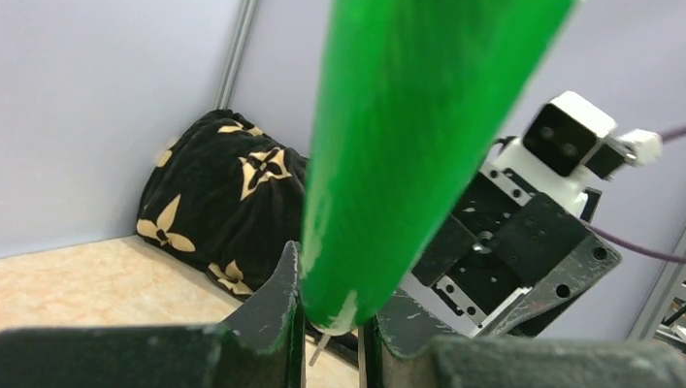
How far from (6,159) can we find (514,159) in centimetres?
77.4

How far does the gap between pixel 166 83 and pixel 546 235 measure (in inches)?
34.33

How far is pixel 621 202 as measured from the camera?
2.541 ft

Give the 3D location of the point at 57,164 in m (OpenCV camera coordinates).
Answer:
(-0.525, -0.054, 0.755)

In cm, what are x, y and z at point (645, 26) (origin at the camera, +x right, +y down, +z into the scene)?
(53.2, -29.4, 73.9)

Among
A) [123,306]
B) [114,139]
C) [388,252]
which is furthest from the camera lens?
[114,139]

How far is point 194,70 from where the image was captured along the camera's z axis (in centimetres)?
97.2

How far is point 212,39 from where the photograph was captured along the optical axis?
0.988m

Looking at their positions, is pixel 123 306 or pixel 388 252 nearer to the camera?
pixel 388 252

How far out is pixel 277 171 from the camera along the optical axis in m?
0.838

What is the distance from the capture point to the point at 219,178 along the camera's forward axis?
2.801 ft

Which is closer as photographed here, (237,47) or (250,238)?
(250,238)

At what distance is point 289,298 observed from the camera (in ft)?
0.312

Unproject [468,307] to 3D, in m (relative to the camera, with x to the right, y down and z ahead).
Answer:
(0.083, 0.075, 0.277)

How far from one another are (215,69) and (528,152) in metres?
0.910

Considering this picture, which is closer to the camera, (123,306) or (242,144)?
(123,306)

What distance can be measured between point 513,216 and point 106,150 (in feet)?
2.696

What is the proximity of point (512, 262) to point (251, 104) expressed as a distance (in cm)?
90.4

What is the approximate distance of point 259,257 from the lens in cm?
79.8

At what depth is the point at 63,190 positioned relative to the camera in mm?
783

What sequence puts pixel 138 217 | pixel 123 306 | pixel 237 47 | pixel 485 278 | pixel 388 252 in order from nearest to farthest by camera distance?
pixel 388 252
pixel 485 278
pixel 123 306
pixel 138 217
pixel 237 47

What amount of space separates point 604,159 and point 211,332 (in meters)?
0.286

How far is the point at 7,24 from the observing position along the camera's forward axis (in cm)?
60.8
